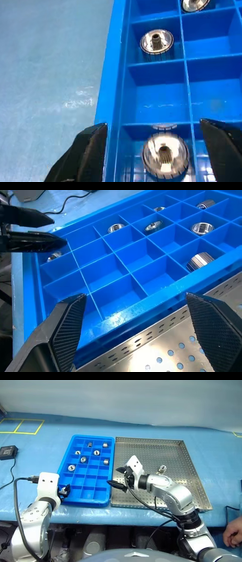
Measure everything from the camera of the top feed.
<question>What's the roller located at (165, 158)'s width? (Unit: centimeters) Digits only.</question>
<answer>3.6</answer>
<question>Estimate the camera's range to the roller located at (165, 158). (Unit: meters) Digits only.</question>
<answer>0.140</answer>
